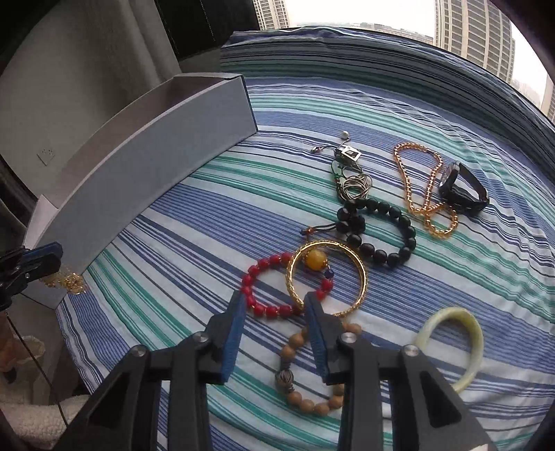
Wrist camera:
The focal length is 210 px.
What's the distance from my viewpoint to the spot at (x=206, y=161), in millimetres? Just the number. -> 281
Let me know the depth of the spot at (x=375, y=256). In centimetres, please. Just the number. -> 16.7
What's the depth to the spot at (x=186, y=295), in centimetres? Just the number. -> 18.7
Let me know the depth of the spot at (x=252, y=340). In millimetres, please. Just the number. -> 157
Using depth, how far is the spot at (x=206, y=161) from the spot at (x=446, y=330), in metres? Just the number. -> 0.347
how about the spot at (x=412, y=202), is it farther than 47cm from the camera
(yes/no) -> No.
